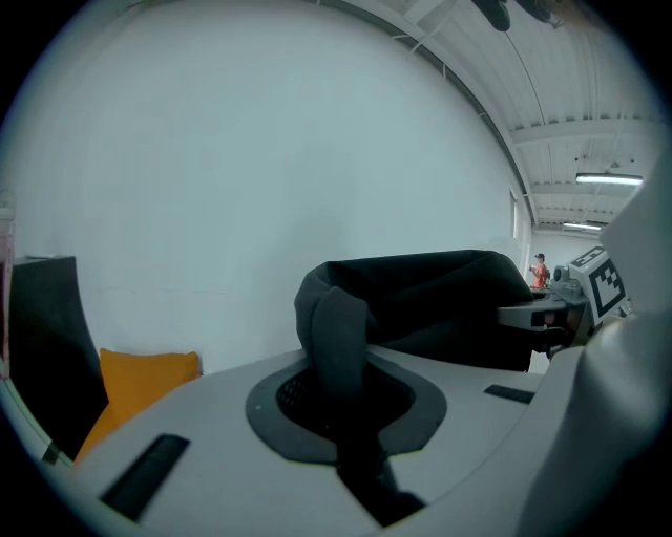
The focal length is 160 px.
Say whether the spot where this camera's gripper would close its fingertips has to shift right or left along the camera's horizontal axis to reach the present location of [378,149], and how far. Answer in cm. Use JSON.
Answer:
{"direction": "right", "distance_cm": 15.4}

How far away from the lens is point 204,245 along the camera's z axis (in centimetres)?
35.4

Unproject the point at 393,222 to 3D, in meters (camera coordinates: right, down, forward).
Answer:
(0.221, -0.175, 0.587)

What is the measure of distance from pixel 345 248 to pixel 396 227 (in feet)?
0.784

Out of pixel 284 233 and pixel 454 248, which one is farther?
pixel 454 248

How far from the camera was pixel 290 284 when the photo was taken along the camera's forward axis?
1.528 feet

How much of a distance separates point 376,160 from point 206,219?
0.595 metres

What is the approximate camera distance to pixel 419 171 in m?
0.615

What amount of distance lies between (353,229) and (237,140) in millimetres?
453

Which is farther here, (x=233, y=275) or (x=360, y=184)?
(x=360, y=184)

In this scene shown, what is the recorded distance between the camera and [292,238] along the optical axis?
0.449 meters

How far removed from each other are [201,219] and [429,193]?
2.954 ft

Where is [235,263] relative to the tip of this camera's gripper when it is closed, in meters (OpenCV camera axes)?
(-0.286, -0.064, 0.286)

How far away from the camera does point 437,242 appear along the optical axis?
0.719m

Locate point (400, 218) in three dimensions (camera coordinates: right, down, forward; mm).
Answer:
(259, -198, 600)

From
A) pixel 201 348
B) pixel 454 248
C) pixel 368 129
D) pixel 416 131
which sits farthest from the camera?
pixel 454 248

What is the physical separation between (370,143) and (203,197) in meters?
0.585

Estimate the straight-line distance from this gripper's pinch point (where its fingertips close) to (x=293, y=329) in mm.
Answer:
435

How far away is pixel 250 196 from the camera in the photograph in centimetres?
38.5

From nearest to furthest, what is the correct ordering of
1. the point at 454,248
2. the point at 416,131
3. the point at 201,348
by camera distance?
the point at 201,348 < the point at 416,131 < the point at 454,248

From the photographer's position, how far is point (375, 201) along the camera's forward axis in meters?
0.543

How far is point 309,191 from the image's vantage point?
0.447 metres

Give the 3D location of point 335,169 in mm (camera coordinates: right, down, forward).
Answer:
(-3, -320, 468)

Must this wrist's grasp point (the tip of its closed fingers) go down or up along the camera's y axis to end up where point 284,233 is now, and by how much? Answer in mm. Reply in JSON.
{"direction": "up", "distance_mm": 152}

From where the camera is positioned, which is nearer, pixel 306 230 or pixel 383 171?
pixel 306 230

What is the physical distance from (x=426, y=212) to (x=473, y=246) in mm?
605

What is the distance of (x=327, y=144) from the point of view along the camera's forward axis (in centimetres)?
44.3
